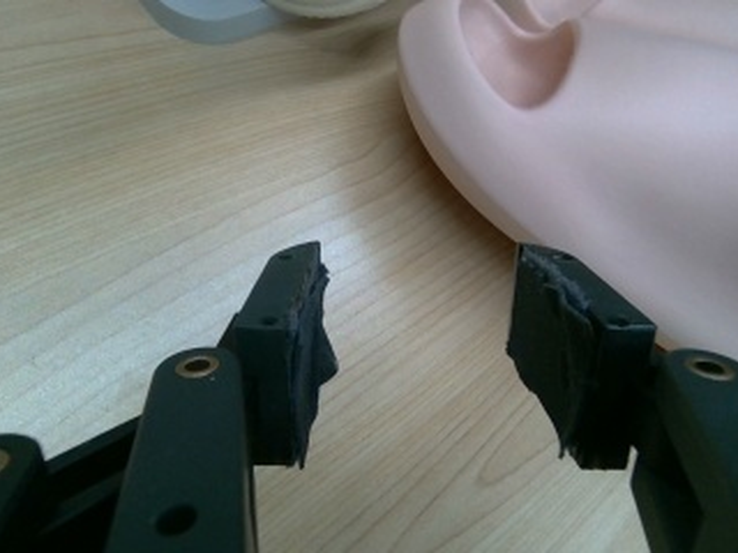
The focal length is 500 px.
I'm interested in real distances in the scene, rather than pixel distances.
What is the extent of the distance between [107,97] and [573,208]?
0.17 metres

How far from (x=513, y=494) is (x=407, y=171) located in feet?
0.43

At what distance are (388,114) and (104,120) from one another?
0.11 meters

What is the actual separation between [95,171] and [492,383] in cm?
16.1

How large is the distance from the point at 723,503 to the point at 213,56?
0.705 feet

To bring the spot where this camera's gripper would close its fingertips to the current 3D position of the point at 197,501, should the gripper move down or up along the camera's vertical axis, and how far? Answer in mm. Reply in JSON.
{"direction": "down", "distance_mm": 21}

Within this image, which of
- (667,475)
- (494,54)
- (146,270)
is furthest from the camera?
(494,54)

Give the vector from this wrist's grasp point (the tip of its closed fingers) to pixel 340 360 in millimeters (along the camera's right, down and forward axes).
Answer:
(-20, 27, 61)

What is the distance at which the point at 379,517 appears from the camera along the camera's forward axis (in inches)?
6.22

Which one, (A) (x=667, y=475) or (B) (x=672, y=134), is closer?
(A) (x=667, y=475)

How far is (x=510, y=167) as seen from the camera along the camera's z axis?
17.7 centimetres

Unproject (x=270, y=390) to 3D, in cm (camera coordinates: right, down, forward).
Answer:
(-1.5, 1.8, 7.7)

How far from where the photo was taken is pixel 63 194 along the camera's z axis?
0.539ft

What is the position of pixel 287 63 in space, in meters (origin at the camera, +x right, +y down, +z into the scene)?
(-0.035, -0.092, 0.215)

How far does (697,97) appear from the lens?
174 mm

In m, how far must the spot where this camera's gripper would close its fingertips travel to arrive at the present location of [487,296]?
0.10

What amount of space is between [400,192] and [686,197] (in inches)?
4.06

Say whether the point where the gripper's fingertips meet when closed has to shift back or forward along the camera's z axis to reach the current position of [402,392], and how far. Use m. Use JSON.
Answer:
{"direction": "forward", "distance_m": 0.064}

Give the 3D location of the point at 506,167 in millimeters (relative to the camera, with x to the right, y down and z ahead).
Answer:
(49, -39, 177)

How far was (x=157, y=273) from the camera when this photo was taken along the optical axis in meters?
0.17

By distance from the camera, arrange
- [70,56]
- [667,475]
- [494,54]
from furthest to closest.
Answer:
[494,54] → [70,56] → [667,475]

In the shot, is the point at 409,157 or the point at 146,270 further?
the point at 409,157

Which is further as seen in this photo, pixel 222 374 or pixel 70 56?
pixel 70 56

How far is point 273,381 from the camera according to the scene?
77 mm

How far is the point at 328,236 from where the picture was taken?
0.19 meters

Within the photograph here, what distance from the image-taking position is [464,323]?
7.65 inches

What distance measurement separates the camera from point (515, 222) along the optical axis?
17.9 centimetres
